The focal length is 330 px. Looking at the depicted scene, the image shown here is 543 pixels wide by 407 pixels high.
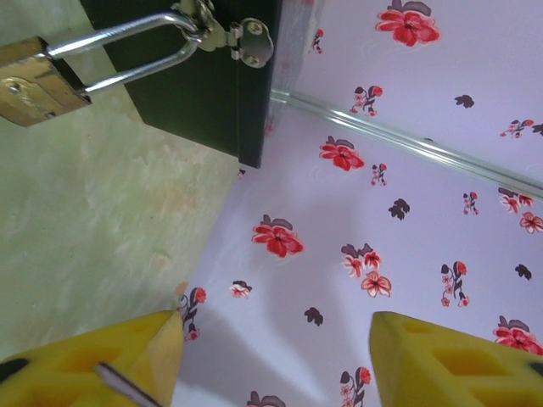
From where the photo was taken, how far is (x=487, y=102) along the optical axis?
69.8cm

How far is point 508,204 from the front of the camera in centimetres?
85.9

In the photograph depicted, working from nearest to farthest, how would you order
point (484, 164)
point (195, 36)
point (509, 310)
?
point (195, 36) → point (509, 310) → point (484, 164)

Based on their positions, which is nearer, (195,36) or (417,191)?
(195,36)

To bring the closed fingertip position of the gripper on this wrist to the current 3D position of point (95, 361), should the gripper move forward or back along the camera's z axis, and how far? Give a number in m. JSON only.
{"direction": "back", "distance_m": 0.023}

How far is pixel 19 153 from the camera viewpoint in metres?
0.14

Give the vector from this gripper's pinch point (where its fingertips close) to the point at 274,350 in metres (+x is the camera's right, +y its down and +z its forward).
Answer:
(0.005, 0.270, 0.580)

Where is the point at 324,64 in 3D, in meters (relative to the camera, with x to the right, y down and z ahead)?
(0.120, -0.316, 0.755)

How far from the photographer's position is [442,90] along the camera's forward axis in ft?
2.33

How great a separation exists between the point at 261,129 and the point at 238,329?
1.934 feet

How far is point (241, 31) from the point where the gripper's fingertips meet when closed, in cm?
9.1

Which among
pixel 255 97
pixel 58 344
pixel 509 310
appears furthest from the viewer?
pixel 509 310

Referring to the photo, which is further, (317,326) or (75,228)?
(317,326)

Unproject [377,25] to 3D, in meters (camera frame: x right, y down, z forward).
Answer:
(0.203, -0.340, 0.631)

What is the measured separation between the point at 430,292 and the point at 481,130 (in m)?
0.40

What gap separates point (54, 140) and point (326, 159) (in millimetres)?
739

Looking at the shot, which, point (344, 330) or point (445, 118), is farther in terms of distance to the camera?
point (445, 118)

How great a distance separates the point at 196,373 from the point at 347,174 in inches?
22.08

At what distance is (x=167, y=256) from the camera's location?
1.356 feet

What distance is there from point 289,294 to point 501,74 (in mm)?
604

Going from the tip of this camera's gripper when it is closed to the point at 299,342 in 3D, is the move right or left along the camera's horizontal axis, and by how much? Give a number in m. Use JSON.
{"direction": "right", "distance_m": 0.058}

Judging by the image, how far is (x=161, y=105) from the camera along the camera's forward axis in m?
0.19

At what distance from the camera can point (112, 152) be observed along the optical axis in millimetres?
202

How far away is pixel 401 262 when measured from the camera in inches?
30.54

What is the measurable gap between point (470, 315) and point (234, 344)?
0.53 metres

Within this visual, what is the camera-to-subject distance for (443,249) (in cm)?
79.9

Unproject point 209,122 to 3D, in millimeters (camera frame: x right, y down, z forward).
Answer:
(-35, -46, 191)
